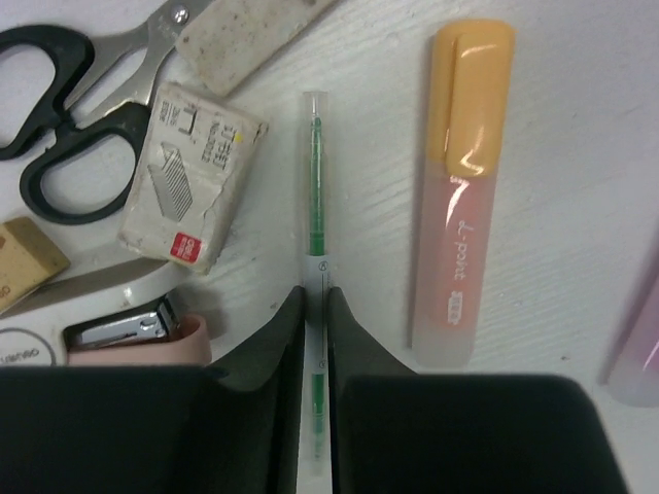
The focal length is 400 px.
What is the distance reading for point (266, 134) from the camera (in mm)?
132

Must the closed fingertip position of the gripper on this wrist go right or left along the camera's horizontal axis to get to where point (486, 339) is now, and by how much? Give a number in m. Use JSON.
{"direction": "right", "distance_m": 0.069}

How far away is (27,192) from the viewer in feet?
0.42

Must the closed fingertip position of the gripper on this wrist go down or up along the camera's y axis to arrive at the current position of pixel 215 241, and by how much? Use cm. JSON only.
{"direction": "up", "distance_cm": 2.7}

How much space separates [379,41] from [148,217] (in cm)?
9.1

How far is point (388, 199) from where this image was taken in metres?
0.14

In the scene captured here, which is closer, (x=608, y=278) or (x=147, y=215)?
(x=147, y=215)

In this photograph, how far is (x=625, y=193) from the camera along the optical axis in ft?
0.48

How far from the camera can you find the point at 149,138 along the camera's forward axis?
0.12 metres

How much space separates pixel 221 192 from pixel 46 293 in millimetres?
71

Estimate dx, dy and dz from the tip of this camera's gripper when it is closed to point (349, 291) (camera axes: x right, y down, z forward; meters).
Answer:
(0.013, -0.009, 0.004)

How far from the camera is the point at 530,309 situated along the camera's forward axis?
0.16 meters

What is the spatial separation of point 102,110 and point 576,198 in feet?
0.54

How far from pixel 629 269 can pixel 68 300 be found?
19.9 centimetres

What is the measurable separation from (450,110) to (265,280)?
0.283 ft

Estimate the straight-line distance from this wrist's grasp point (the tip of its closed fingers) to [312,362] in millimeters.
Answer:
20

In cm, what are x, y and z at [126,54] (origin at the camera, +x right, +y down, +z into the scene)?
(-6.4, -6.0, 12.2)

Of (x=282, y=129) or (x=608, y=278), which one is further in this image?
(x=608, y=278)

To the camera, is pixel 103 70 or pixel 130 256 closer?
pixel 103 70

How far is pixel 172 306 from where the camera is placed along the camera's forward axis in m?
0.14

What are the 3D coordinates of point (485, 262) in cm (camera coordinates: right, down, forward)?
(5.6, 0.5, 15.1)

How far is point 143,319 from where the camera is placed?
0.13m

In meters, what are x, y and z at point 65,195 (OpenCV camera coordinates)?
(-0.091, -0.019, 0.134)

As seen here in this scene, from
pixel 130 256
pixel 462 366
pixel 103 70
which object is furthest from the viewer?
pixel 462 366

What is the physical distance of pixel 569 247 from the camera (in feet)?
0.49

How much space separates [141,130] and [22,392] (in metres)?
0.11

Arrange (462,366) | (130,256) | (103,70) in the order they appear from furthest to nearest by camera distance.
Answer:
(462,366), (130,256), (103,70)
